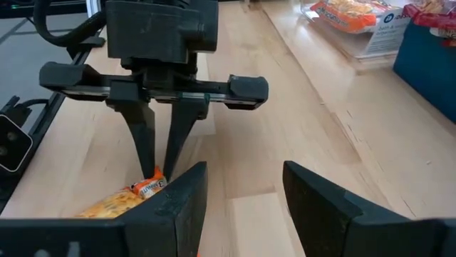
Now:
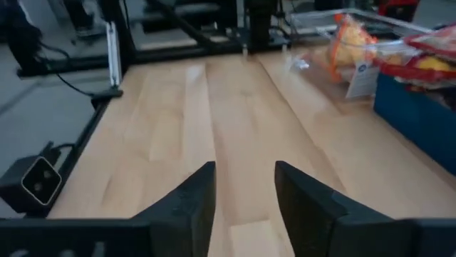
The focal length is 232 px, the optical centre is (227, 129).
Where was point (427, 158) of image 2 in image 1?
[452, 125]
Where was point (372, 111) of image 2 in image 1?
[392, 71]
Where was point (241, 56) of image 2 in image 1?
[242, 2]
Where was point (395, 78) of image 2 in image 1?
[431, 30]
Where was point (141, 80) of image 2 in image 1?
hidden
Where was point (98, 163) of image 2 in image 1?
[77, 123]
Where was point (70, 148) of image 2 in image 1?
[43, 105]
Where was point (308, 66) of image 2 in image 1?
[319, 15]
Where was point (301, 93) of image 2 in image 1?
[311, 48]
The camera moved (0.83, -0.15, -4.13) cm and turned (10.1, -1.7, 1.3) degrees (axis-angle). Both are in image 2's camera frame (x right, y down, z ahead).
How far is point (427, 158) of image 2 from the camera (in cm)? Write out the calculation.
Match in image 1: (452, 125)
Lens distortion: small
With the camera's turn undone = (452, 125) rotated by (-10.1, 1.7, -1.3) degrees = (469, 161)
Parallax in x = 469 - 427 = 42 px
Pixels from centre = 469 - 227 = 242 px
Depth = (focal length * move right - pixels from centre * move ahead) / parallax = (232 * 0.83 - 242 * (-4.13)) / 42 = (192.56 - (-999.46)) / 42 = 1192.02 / 42 = 28.4 cm
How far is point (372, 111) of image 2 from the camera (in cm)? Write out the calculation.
Match in image 1: (392, 71)
Lens distortion: small
With the camera's turn undone = (392, 71) rotated by (-10.1, 1.7, -1.3) degrees = (397, 109)
Parallax in x = 397 - 372 = 25 px
Pixels from centre = 397 - 227 = 170 px
Depth = (focal length * move right - pixels from centre * move ahead) / parallax = (232 * 0.83 - 170 * (-4.13)) / 25 = (192.56 - (-702.1)) / 25 = 894.66 / 25 = 35.8 cm
